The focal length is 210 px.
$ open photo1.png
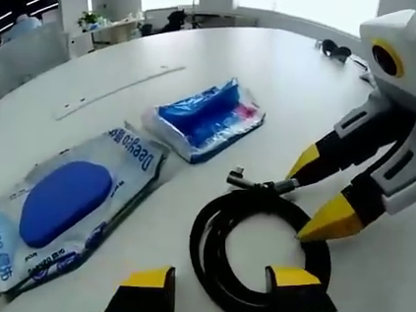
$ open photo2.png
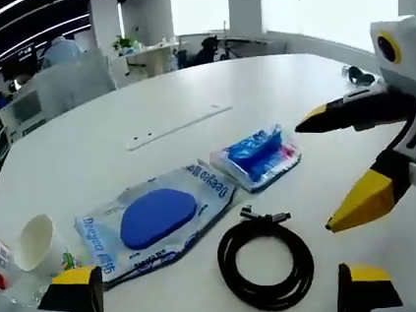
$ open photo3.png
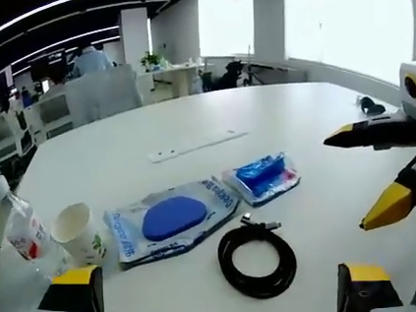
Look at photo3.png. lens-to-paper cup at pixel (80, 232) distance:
20.7 cm
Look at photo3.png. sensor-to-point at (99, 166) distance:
51.3 cm
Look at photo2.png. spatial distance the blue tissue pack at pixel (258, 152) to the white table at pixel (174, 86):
55.7 cm
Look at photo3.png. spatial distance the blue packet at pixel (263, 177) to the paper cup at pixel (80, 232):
32.1 cm
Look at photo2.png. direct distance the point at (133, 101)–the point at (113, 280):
62.3 cm
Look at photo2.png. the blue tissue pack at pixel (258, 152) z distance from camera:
32.9 cm
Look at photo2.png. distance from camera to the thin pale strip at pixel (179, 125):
48.2 cm
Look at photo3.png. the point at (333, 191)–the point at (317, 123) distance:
41.5 cm
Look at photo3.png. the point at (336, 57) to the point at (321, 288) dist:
262.8 cm
